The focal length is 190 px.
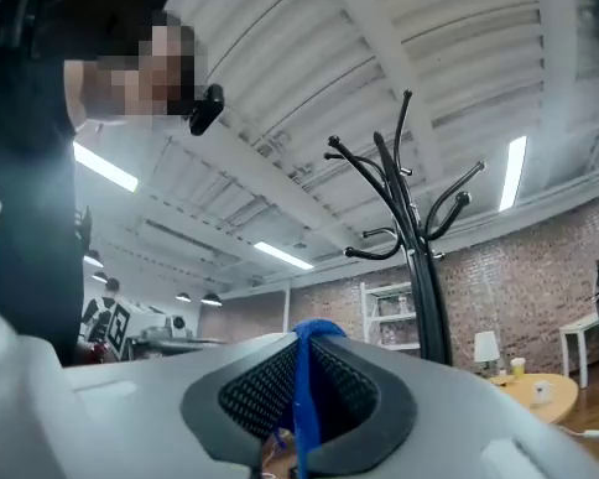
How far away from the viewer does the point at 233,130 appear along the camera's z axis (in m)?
1.68

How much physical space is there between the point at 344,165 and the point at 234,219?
6.414 feet

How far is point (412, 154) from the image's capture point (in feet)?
5.96

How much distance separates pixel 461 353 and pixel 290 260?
2974 millimetres

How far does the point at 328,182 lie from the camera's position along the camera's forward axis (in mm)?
2300

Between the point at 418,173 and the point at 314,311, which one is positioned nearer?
the point at 418,173

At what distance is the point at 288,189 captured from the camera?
85.17 inches

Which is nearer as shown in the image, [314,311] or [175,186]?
[175,186]

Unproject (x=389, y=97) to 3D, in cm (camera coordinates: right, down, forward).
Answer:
(77.2, -124.8, 131.8)

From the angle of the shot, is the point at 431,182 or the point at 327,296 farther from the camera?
the point at 327,296

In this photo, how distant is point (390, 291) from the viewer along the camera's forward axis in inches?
104.89

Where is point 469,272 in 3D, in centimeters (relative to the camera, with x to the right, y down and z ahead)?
(262.6, 51.2, 227.7)

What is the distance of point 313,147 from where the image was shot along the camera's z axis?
6.102ft

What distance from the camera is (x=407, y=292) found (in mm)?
2768

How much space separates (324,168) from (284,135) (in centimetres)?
61.7

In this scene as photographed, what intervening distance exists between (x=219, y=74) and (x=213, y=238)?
2590 millimetres

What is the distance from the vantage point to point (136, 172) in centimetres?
205.0
